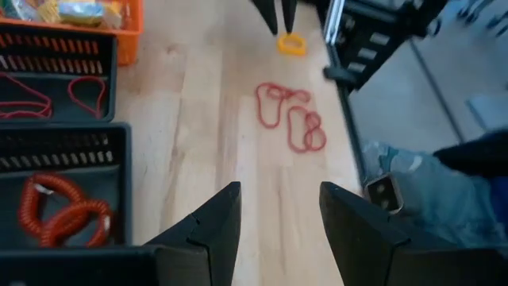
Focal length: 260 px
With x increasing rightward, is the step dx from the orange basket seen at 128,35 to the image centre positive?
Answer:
yes
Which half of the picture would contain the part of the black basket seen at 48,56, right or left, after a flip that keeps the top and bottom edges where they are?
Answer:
right
